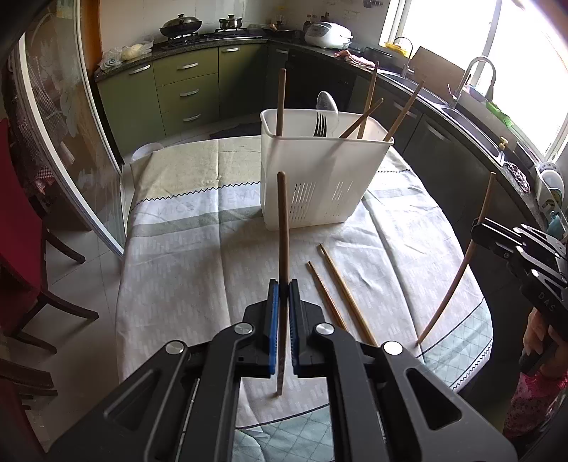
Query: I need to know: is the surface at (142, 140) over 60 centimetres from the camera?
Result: Yes
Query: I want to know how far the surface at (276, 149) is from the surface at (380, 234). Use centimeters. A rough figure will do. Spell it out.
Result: Twenty-three centimetres
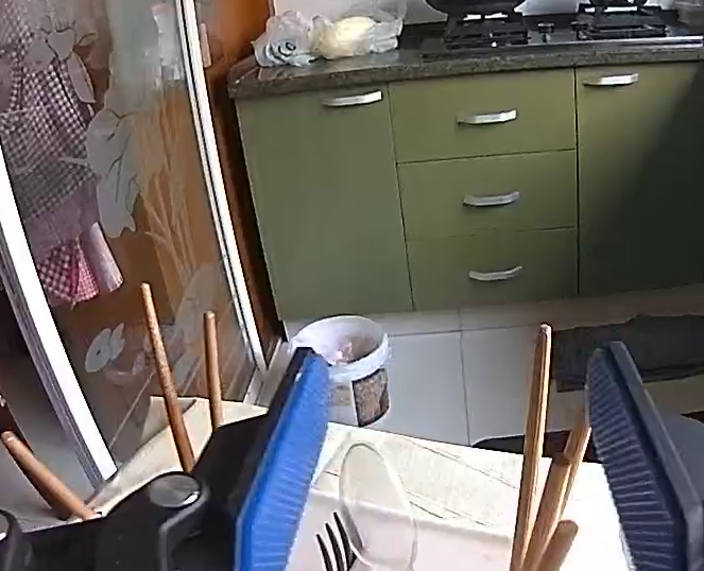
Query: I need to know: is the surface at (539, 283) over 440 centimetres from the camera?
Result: No
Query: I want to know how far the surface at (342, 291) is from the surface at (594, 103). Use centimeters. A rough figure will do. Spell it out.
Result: Eighty-seven centimetres
